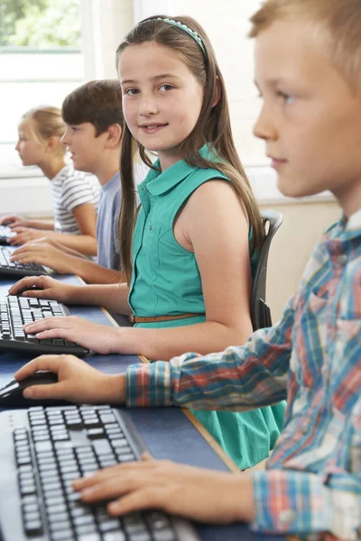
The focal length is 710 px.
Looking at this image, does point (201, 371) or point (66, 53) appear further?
point (66, 53)

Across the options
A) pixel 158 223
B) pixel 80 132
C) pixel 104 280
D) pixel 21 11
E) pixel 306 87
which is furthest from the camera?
pixel 21 11

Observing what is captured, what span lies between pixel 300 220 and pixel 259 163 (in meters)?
0.30

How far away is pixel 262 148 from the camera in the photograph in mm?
2967

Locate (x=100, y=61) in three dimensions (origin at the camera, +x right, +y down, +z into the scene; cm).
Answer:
(-32, -84, 285)

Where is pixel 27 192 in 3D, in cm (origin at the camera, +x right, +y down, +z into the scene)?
(-61, -31, 283)

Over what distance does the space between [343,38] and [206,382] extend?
0.43 metres

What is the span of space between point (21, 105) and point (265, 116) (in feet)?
8.32

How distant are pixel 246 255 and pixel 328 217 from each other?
1936 millimetres

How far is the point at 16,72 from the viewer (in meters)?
3.02

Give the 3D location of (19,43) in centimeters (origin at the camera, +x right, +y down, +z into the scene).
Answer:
(-69, -97, 302)

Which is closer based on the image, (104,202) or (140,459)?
(140,459)

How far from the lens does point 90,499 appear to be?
566 millimetres

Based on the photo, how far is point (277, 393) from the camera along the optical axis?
2.80 ft

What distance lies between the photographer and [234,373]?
852 mm

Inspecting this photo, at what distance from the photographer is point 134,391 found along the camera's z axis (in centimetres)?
84

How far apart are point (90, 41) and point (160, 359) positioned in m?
2.17

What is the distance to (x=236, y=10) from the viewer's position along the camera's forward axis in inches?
109

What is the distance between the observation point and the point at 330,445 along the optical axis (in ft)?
2.06

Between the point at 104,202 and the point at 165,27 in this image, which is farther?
the point at 104,202

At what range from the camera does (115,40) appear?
2791 millimetres

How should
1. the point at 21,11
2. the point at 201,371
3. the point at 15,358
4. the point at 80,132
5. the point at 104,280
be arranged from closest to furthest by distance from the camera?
the point at 201,371 < the point at 15,358 < the point at 104,280 < the point at 80,132 < the point at 21,11

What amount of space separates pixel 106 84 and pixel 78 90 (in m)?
0.09
